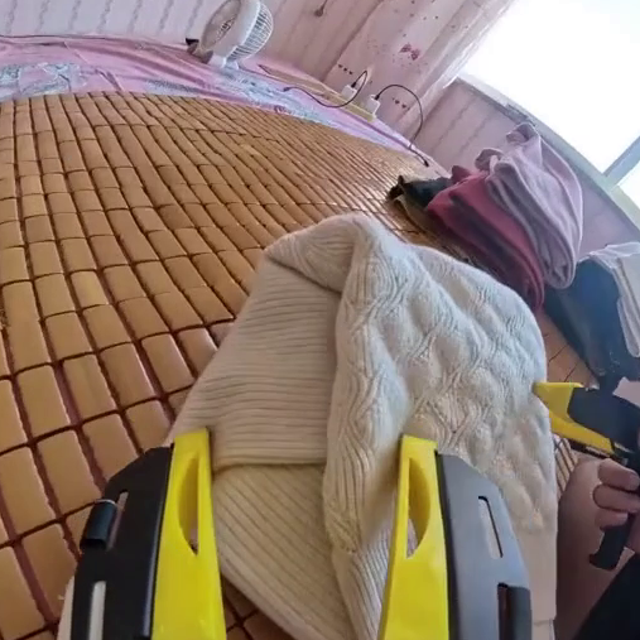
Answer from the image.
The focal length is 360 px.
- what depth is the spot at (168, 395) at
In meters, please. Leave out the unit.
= 0.16
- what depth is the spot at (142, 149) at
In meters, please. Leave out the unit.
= 0.34
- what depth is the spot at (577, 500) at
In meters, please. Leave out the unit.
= 0.29
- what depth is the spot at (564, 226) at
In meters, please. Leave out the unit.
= 0.51
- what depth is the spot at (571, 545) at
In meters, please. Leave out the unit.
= 0.26
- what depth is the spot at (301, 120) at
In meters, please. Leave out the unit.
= 0.70
